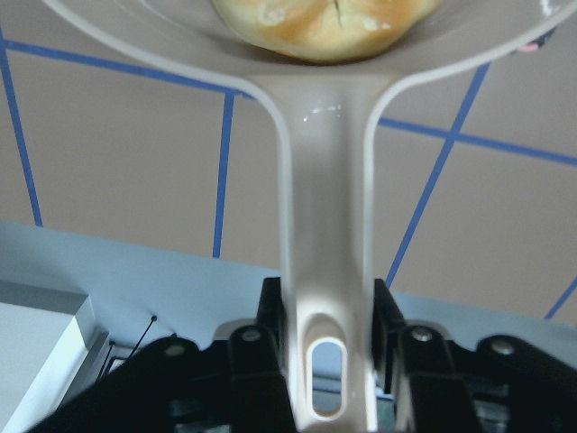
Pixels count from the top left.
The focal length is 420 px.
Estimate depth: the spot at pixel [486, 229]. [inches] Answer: 19.7 inches or so.
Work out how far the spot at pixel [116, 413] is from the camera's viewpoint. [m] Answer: About 0.080 meters.
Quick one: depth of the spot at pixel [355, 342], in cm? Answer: Approximately 14.1 centimeters.
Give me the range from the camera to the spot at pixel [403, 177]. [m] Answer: Approximately 0.470 meters.
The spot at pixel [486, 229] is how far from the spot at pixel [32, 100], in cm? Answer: It's about 53.5 centimeters.
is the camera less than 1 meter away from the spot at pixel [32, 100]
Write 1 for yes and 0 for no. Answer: 1
